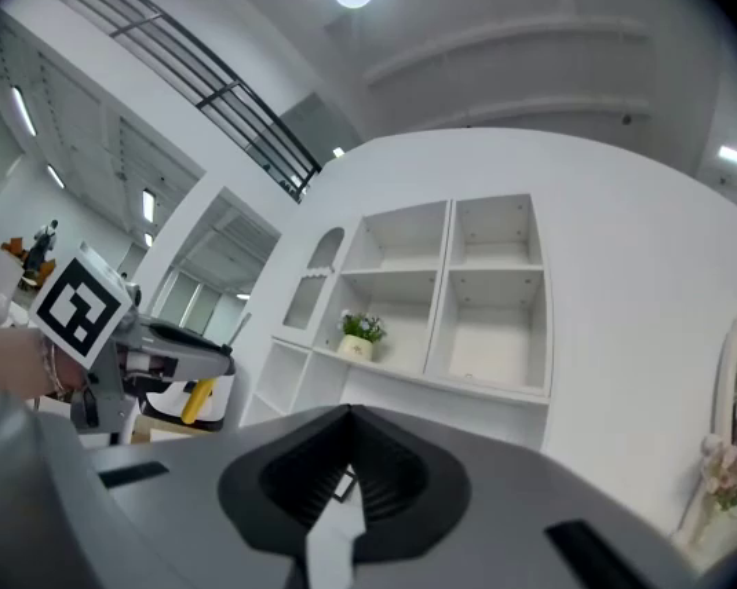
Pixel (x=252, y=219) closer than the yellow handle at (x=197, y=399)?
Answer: No
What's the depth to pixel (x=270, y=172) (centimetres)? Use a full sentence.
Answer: The z-distance from the camera to pixel (x=270, y=172) is 216.8 cm.
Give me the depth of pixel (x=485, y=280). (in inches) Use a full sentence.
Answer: Pixel (x=485, y=280) is at a depth of 22.4 in.
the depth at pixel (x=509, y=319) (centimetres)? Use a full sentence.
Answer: Pixel (x=509, y=319) sits 65.0 cm from the camera.
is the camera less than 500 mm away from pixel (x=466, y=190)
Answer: No
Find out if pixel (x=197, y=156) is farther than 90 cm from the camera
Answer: Yes
